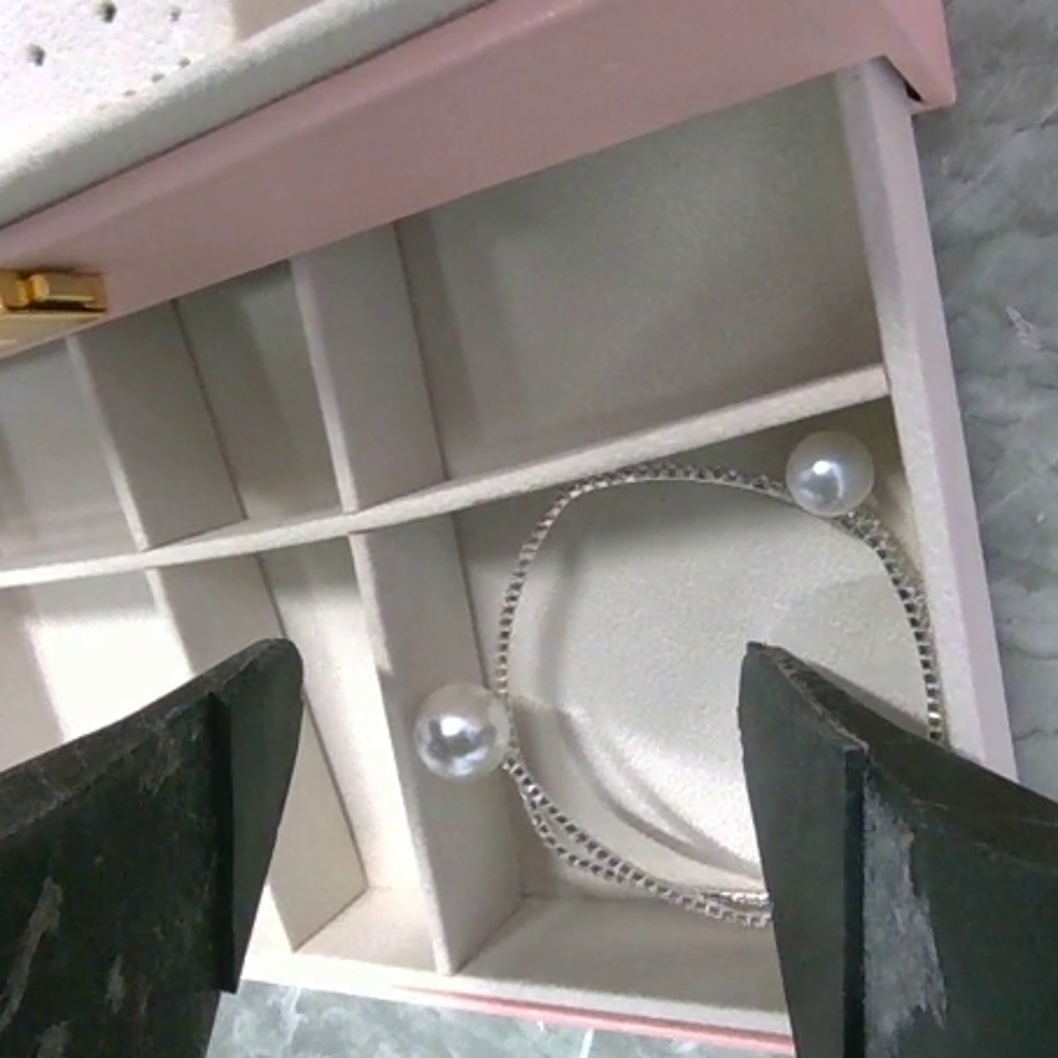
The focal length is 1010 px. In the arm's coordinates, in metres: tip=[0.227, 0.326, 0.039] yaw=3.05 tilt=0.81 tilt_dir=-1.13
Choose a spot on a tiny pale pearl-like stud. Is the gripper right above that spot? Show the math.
Tiny pale pearl-like stud: pixel (460, 718)
Where the gripper would land: (589, 633)
Offset right in the image ≈ -0.015 m
Offset up in the image ≈ -0.012 m
Image right, in the arm's axes = (cos(yaw), sin(yaw)) = (cos(3.05), sin(3.05)) = (-0.996, 0.091)
Image up, in the arm's axes = (-sin(yaw), cos(yaw)) = (-0.091, -0.996)
Move = offset right · image right + offset up · image up = -0.015 · (-0.996, 0.091) + (-0.012) · (-0.091, -0.996) = (0.016, 0.011) m
Goal = tip + move = (0.227, 0.326) + (0.016, 0.011) = (0.243, 0.337) m
Length of the move = √(0.016² + 0.011²) = 0.019 m
Lined up (within 0.02 m)? 0.019 < 0.02, so yes
